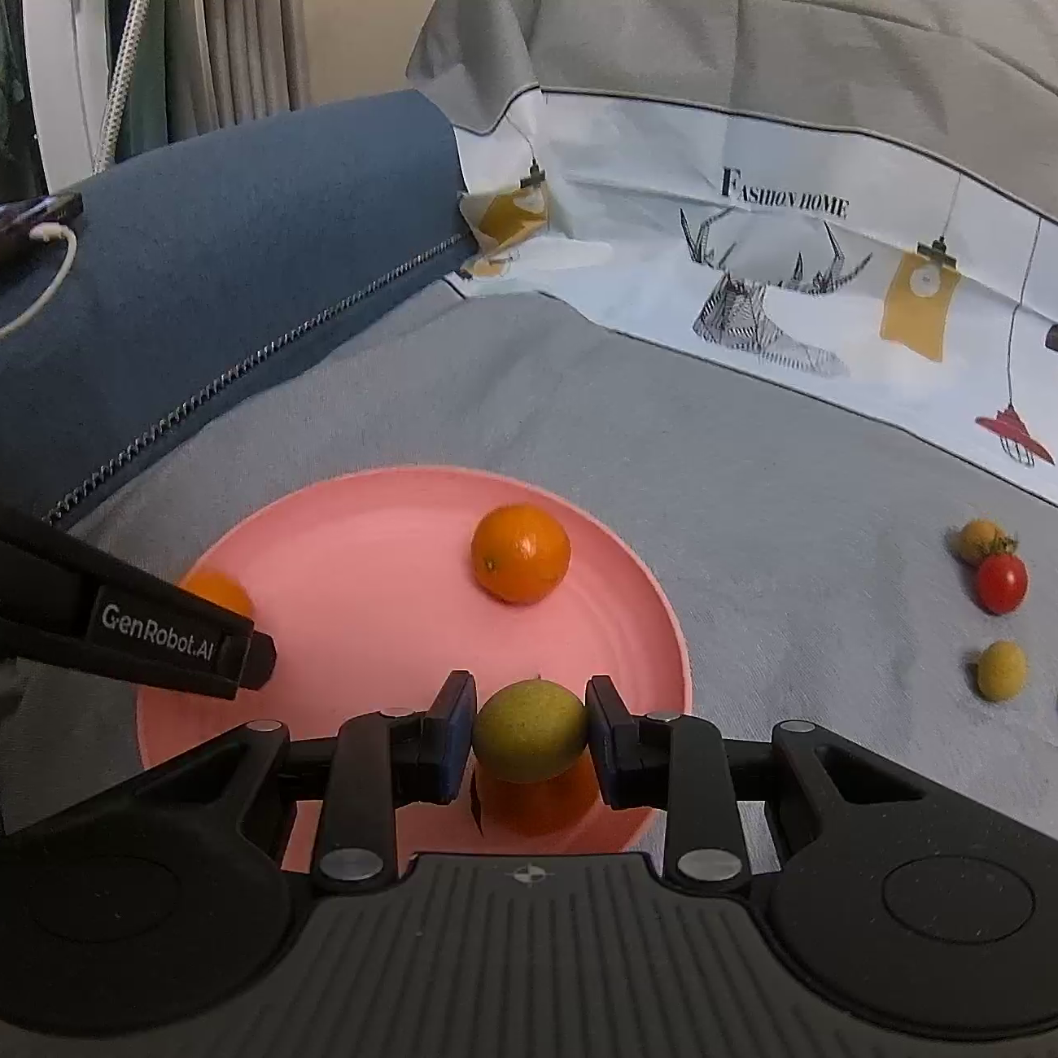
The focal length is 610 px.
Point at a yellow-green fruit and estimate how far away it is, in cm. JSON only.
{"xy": [531, 729], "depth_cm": 12.5}
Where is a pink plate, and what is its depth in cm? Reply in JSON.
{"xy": [359, 578], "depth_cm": 24.6}
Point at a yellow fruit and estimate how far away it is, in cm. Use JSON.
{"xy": [978, 538], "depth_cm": 26.2}
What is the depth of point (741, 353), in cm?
40.3
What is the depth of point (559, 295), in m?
0.439
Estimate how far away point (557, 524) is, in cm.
23.9
